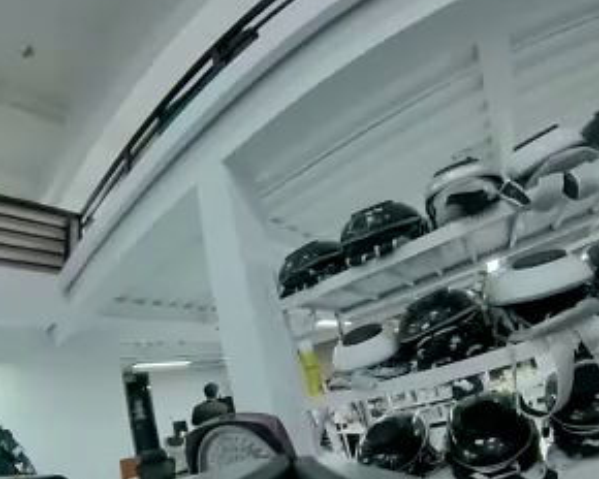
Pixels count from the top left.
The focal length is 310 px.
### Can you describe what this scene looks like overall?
This is a tilted view of a large indoor space with pale walls, a thick white pillar and an upper level with a dark railing. On the right, white shelves hold rows of rounded black and white objects. A person is in the background, in a room with a ceiling light.

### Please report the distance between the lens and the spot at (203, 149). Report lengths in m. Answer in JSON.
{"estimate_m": 1.73}

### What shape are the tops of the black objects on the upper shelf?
Rounded, like domes

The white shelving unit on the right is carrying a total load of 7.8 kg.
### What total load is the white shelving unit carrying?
The white shelving unit is carrying a total load of 7.8 kg.

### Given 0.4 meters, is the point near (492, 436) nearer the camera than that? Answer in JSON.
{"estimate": false}

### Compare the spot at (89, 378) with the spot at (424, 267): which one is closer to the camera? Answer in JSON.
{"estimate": "spot at (424, 267)"}

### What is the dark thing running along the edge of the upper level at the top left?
A railing

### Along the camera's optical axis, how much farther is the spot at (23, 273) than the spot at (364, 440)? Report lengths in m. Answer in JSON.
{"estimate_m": 1.48}

